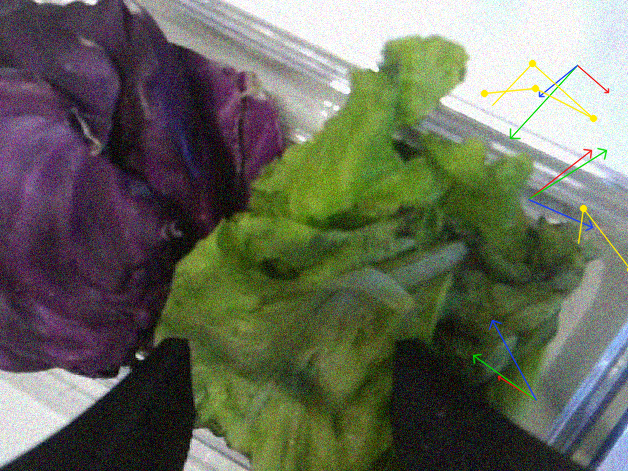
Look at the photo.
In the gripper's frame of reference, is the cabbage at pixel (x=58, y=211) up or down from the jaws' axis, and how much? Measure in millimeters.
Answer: up: 35 millimeters
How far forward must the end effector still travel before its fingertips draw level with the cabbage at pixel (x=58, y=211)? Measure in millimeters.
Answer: approximately 18 millimeters
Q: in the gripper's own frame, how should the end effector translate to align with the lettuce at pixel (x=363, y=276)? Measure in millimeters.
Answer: right: 15 millimeters, up: 27 millimeters
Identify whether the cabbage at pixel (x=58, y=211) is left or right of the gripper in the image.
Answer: left
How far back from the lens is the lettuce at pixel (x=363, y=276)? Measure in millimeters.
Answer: approximately 108 millimeters
